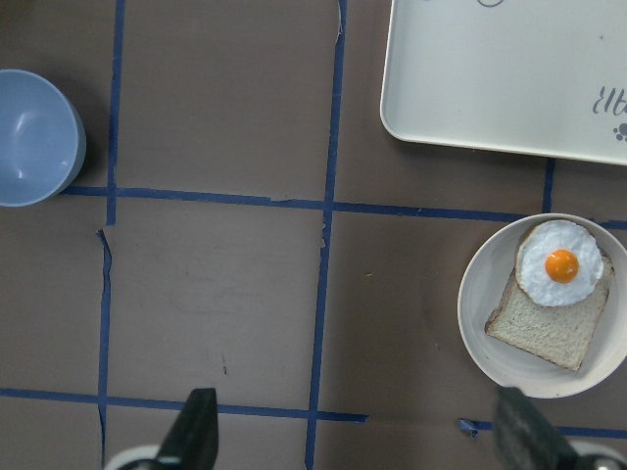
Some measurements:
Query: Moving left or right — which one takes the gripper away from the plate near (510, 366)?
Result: Left.
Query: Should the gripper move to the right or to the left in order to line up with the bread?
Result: Right.
